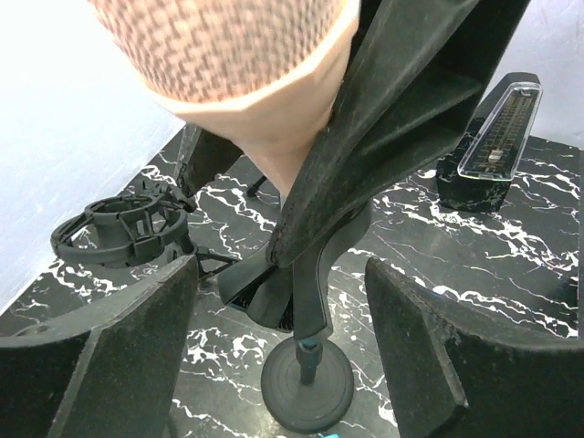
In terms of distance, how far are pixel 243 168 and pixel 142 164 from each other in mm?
183

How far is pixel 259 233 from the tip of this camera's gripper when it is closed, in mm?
408

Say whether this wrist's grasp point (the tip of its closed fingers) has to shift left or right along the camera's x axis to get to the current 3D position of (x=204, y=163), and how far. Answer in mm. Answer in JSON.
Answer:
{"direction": "left", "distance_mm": 25}

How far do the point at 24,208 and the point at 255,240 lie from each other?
31.7 cm

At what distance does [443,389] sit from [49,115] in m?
0.547

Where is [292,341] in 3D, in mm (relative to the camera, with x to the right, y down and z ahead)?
(9, 153, 456)

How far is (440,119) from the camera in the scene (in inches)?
4.89

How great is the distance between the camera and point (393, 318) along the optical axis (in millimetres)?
112

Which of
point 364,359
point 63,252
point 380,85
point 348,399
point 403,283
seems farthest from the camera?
point 364,359

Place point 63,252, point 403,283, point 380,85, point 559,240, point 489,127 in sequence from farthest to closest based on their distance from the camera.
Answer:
1. point 559,240
2. point 489,127
3. point 63,252
4. point 403,283
5. point 380,85

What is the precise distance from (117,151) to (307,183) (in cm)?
57.6

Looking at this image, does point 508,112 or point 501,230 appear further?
point 501,230

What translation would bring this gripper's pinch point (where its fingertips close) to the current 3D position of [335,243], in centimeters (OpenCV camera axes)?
(2.5, -0.8, 1.4)

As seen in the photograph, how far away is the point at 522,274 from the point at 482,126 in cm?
21.7

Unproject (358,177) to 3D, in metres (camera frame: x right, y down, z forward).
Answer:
(0.023, -0.014, 0.112)

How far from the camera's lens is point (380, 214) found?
0.570 meters

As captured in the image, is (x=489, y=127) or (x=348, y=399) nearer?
(x=348, y=399)

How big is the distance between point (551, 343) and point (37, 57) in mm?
549

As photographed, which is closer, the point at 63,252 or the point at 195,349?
the point at 63,252

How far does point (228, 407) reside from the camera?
0.414m

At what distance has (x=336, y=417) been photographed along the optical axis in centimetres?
40.1

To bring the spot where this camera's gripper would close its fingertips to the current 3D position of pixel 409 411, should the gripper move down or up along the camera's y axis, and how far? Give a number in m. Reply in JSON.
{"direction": "down", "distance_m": 0.034}

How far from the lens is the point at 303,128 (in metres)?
0.088

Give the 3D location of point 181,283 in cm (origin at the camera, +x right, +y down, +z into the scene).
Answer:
(-3.7, 2.2, 12.8)

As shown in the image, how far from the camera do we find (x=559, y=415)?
5.0 centimetres

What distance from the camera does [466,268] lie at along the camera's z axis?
0.510 m

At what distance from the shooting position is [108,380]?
76 mm
